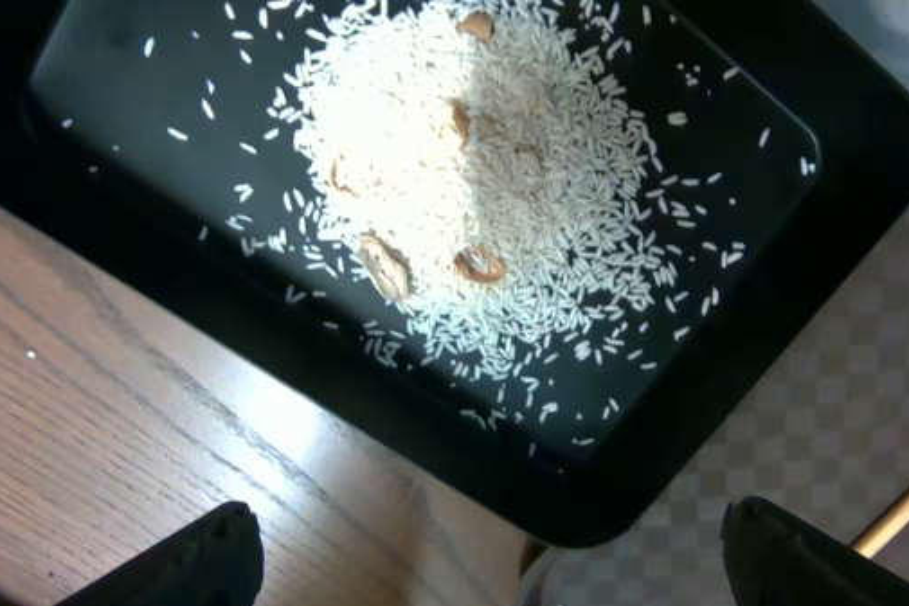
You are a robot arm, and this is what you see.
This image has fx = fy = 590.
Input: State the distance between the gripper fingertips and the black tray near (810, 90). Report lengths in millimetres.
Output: Approx. 189 millimetres.
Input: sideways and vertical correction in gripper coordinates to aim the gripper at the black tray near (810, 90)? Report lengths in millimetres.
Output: Right by 110 millimetres, up by 57 millimetres.
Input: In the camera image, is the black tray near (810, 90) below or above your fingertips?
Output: Above.
